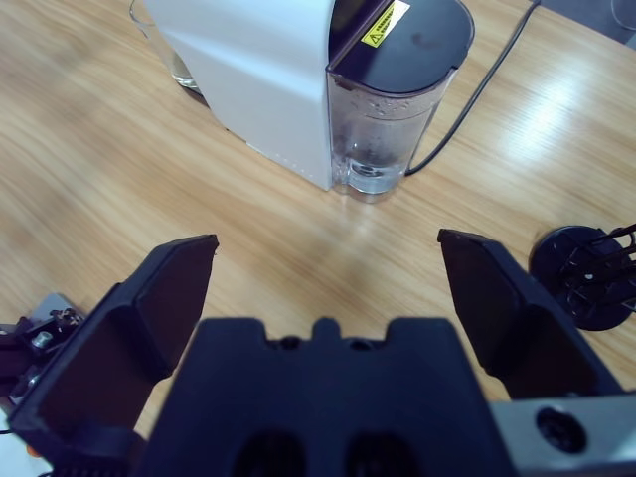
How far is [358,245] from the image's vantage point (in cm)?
33.2

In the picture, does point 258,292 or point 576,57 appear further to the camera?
point 576,57

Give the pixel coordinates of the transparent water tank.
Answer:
[383,119]

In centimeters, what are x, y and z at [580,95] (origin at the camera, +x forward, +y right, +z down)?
(36.9, 32.8, -20.1)

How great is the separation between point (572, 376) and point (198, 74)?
35.7cm

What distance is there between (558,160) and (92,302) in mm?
564

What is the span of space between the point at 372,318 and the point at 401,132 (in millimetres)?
183

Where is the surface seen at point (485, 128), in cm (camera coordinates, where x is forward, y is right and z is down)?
(36.4, 19.7, -15.2)

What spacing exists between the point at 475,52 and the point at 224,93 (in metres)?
0.340

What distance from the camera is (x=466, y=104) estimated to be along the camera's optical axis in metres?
0.372

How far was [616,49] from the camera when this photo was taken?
1.269 ft

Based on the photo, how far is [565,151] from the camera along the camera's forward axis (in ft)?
1.148

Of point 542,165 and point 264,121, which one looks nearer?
point 264,121

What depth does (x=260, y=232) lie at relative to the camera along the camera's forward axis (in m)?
0.342

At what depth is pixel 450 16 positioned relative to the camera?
7.75 inches

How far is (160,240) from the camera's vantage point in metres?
0.344

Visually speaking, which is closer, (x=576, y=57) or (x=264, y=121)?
(x=264, y=121)

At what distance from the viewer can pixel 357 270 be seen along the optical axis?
0.324 m
